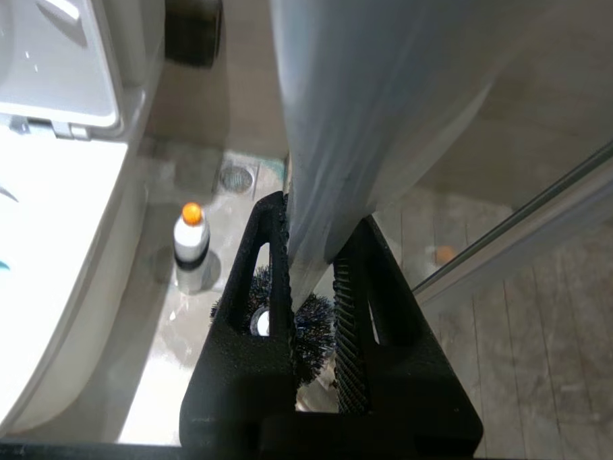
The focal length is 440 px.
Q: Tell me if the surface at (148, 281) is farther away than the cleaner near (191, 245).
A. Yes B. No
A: A
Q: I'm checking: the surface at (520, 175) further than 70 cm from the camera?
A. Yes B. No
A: A
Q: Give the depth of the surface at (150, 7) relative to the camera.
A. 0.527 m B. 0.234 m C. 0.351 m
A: A
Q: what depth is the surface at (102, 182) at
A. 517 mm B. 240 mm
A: A
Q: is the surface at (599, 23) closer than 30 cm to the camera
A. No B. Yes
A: A
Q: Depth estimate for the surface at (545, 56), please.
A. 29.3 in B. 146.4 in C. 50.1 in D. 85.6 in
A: A
